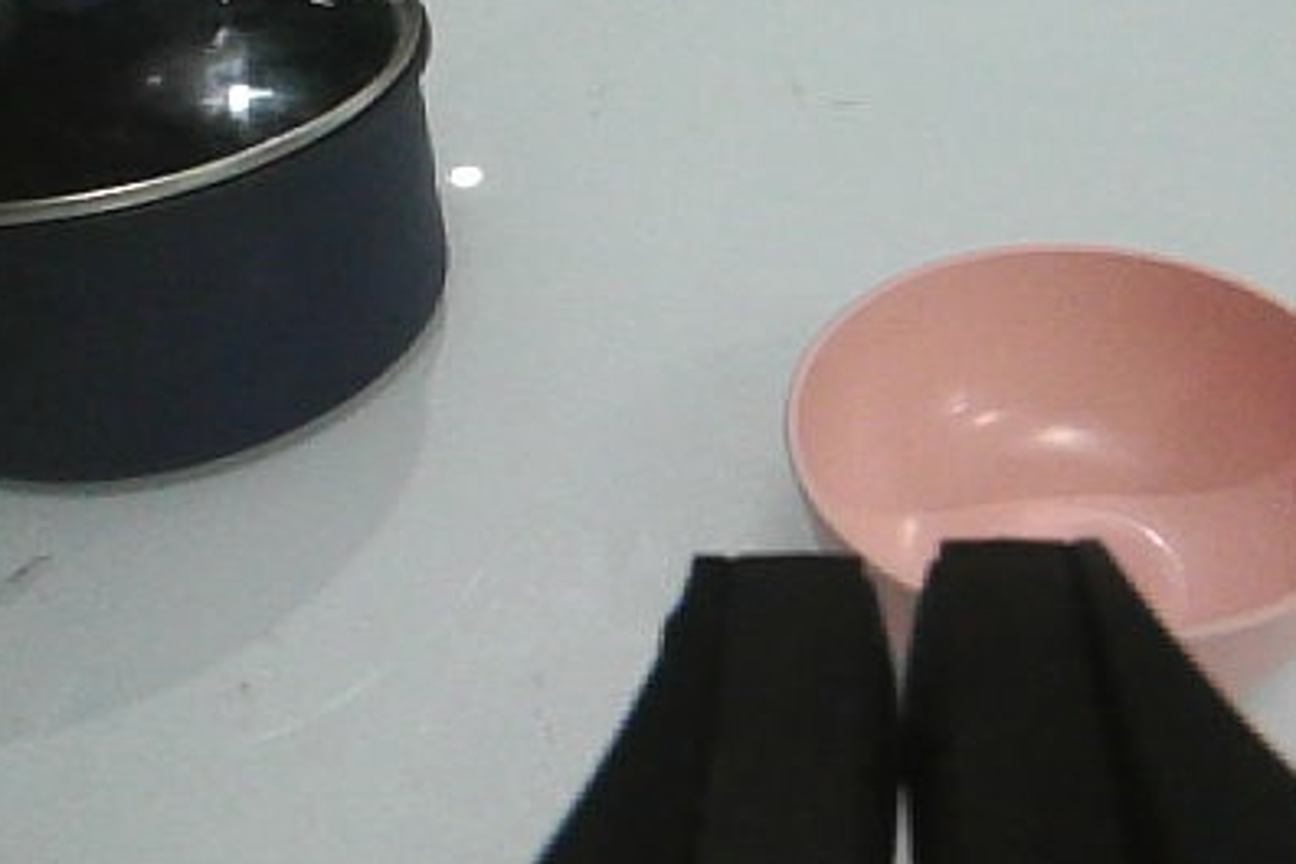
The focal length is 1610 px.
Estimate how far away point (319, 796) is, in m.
0.344
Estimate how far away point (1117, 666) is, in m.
0.094
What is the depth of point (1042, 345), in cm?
41.1
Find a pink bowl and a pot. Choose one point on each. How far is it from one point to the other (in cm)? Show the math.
Pink bowl: at (1127, 400), depth: about 41.2 cm
Pot: at (132, 227), depth: about 37.7 cm
Difference in the image plane: about 24.2 cm
Depth difference = 41.2 - 37.7 = 3.5 cm
Distance = sqrt(difference in the image plane^2 + depth difference^2) = sqrt(24.2^2 + 3.5^2) = 24.5 cm
